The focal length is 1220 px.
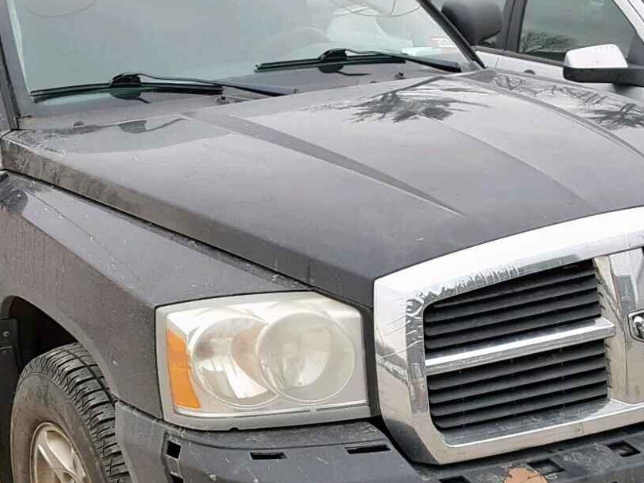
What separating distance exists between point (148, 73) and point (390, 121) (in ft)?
2.69

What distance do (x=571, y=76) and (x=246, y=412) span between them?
3534 mm

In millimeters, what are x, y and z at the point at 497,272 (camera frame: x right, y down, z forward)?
(352, 63, 2466)

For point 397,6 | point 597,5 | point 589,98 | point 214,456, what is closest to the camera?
point 214,456

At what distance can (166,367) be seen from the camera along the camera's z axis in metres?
2.49

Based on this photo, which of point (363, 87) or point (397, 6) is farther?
point (397, 6)

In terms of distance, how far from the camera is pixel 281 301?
2.48m

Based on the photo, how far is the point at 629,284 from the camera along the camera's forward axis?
8.51ft

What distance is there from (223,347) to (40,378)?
0.72 metres

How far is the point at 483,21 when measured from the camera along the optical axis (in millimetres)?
4669

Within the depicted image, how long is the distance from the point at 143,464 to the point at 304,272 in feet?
1.74

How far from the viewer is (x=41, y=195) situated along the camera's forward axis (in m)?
3.11

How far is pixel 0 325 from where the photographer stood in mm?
3269

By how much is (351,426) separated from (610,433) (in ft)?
1.90

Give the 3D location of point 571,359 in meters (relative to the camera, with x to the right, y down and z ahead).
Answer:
(0.52, 0.25, 2.58)

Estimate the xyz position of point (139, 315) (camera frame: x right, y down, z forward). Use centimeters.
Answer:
(-39, 16, 256)

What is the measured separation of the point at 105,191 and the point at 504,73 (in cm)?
159

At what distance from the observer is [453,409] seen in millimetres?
2487

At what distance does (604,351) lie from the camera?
2.60 metres

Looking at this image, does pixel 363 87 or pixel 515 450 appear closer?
pixel 515 450

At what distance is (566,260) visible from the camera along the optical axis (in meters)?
2.53

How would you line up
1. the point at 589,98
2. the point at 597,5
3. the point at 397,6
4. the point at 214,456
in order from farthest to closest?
the point at 597,5 → the point at 397,6 → the point at 589,98 → the point at 214,456

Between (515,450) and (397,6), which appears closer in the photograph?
(515,450)
